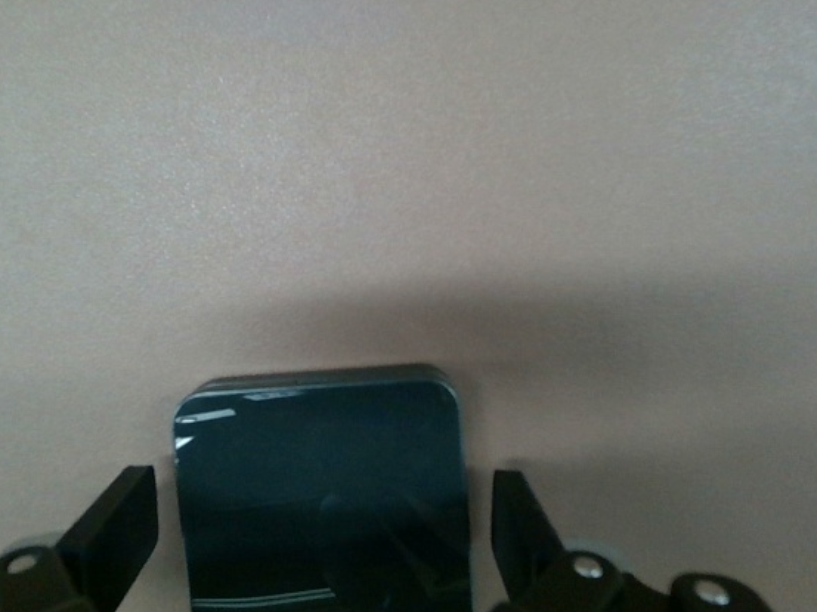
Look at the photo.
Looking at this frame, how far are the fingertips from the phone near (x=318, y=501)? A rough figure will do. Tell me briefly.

From the end effector fingertips to the phone near (x=318, y=501) it is 2 cm.

